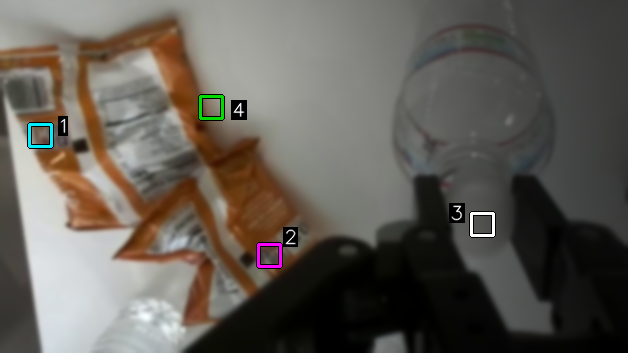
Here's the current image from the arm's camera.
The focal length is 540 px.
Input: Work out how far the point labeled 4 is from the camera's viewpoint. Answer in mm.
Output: 398
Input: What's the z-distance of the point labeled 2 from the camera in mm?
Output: 405
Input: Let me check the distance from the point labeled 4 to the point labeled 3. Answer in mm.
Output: 276
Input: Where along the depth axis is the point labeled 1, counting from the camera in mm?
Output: 391
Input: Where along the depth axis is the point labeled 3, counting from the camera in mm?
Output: 159
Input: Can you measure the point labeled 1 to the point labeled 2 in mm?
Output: 174
